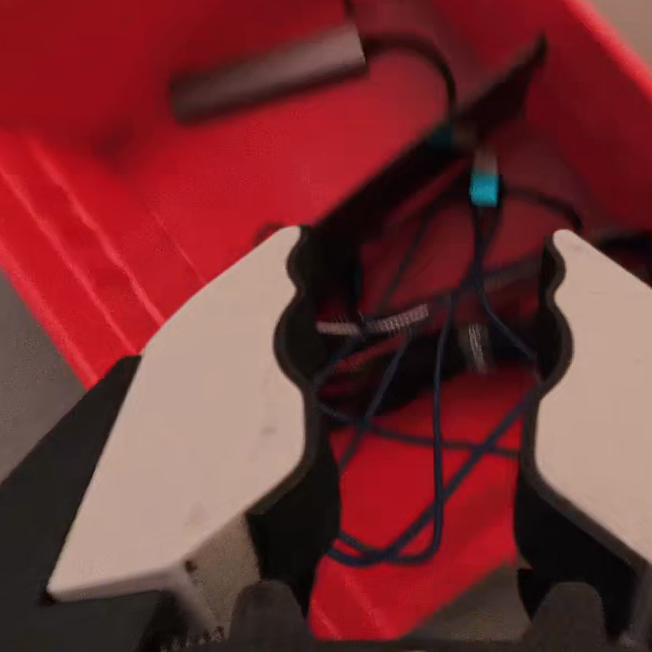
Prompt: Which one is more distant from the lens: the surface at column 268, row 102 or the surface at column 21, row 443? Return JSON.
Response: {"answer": "surface at column 21, row 443"}

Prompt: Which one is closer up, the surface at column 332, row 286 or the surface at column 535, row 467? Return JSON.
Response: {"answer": "surface at column 535, row 467"}

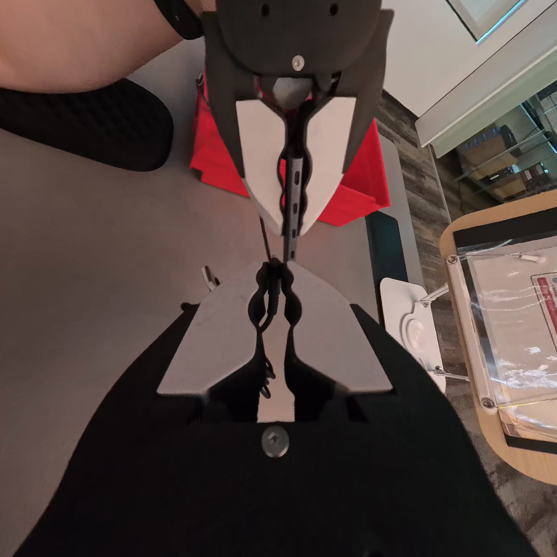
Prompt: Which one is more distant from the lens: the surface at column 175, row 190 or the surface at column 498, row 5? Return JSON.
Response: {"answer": "surface at column 498, row 5"}

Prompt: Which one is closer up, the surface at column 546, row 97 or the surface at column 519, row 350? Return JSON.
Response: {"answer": "surface at column 519, row 350"}

